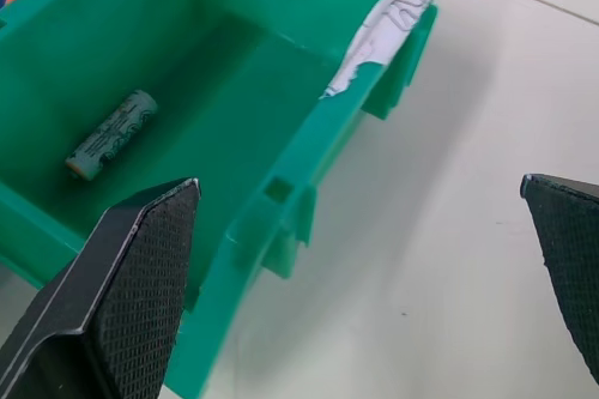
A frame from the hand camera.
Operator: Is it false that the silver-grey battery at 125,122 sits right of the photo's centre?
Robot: yes
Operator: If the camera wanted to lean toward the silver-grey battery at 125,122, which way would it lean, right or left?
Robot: left
